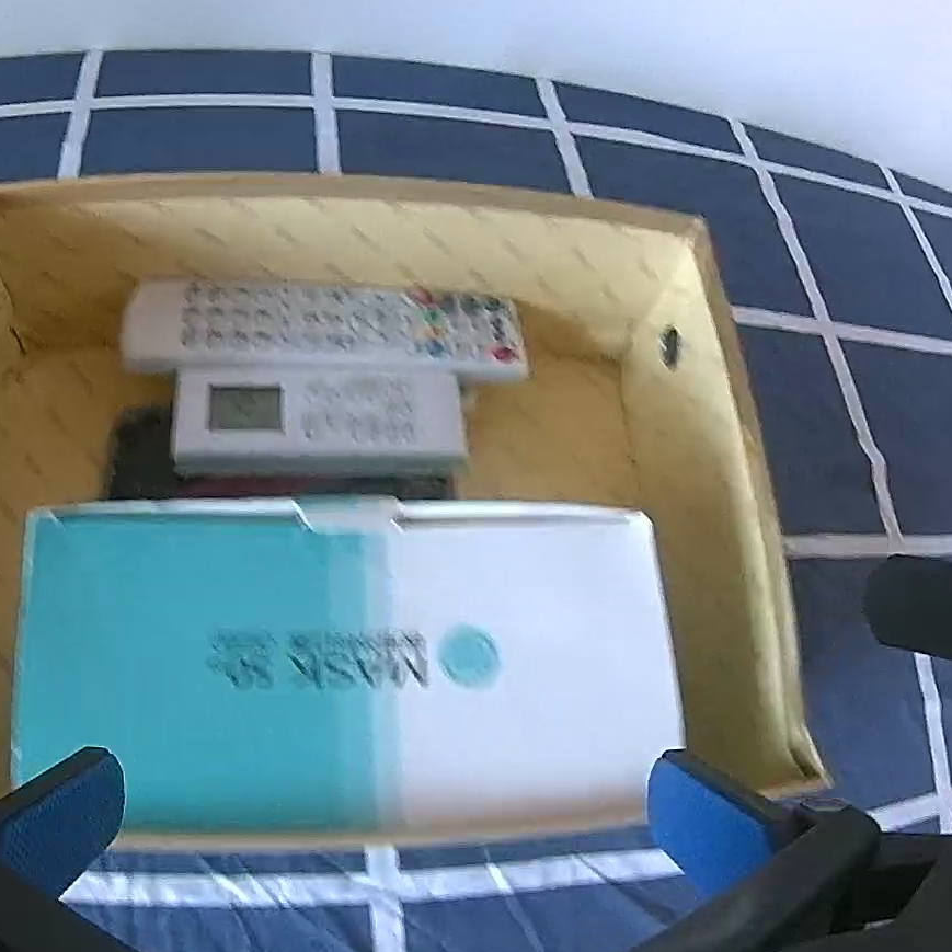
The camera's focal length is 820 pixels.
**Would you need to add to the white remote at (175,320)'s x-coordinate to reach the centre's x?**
yes

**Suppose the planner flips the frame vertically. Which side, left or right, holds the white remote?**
left

